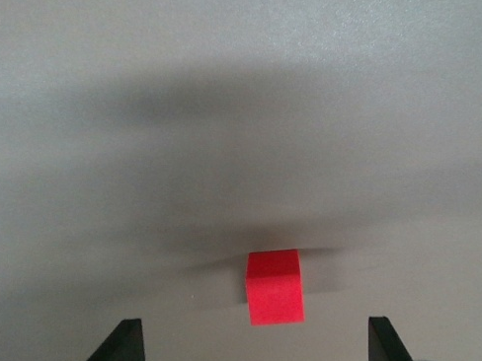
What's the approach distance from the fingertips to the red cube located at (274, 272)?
0.080 m more.
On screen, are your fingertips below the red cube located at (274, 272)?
Yes.
